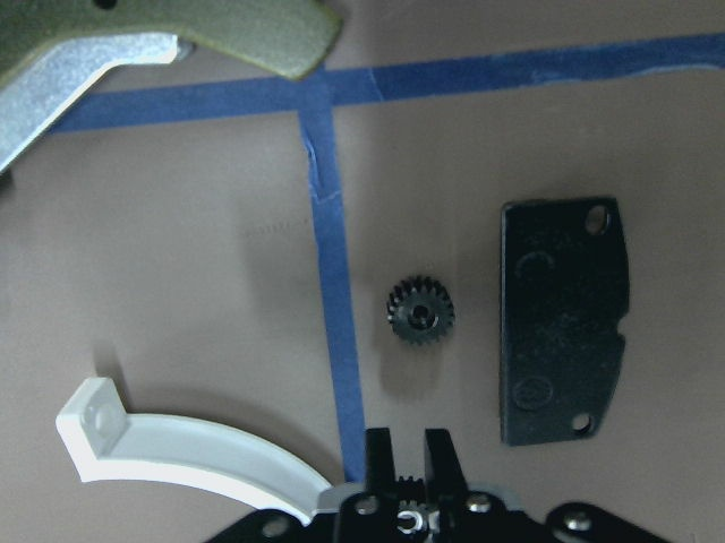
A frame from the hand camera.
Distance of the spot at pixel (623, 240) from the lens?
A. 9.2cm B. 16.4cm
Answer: B
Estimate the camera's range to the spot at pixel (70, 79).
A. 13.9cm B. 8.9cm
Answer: A
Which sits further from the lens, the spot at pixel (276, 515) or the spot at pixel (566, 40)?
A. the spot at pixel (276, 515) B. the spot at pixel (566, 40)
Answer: B
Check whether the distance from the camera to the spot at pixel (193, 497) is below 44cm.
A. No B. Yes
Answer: B
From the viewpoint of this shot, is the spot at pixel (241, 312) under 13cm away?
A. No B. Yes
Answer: A
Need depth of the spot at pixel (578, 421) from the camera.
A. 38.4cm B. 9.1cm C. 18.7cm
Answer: C
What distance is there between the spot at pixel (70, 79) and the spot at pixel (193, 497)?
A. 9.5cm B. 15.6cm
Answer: B
